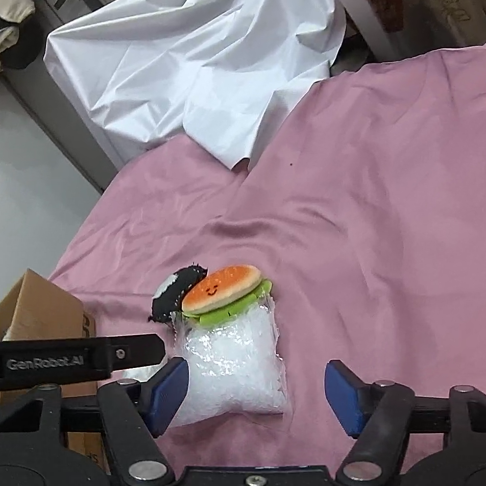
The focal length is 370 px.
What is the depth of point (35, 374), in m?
0.117
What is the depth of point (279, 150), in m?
0.362
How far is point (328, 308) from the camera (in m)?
0.214
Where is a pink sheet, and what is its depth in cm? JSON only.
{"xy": [437, 218], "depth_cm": 20.9}
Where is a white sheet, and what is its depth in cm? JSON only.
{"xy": [214, 61], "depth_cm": 56.5}
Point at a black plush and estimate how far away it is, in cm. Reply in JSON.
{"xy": [168, 300], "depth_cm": 25.9}
